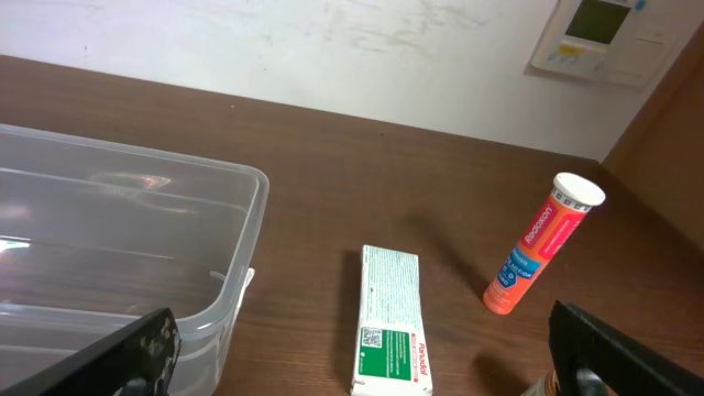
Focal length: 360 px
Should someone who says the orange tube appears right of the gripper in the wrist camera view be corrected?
no

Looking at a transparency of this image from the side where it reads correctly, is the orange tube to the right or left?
right

